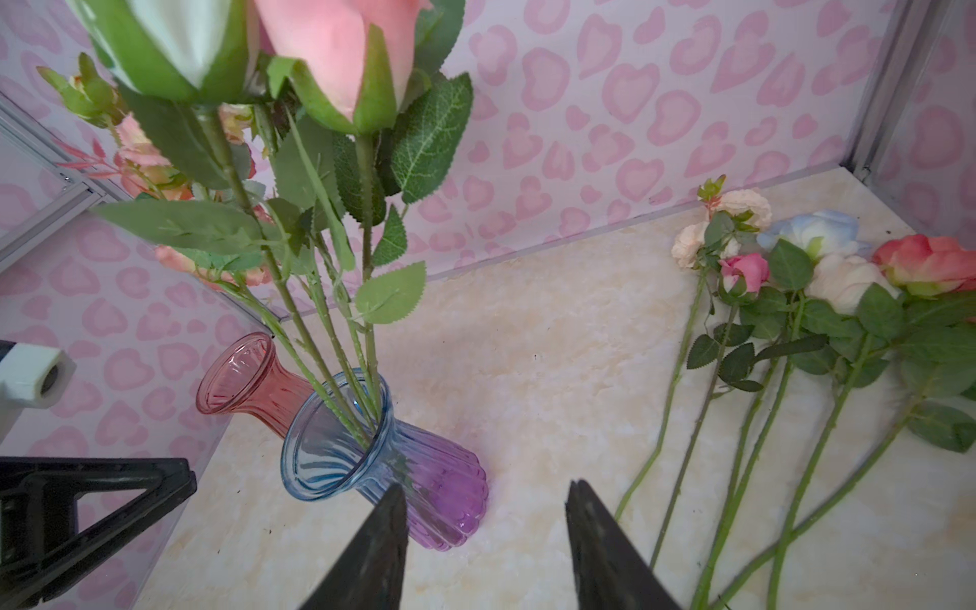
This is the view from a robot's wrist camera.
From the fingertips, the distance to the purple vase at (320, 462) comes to 23.9 cm.
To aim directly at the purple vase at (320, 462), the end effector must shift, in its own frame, down.
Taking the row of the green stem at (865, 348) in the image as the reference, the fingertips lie below it.
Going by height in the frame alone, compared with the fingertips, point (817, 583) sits lower.
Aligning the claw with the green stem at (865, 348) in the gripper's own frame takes 37.7 cm right and 9.7 cm down.
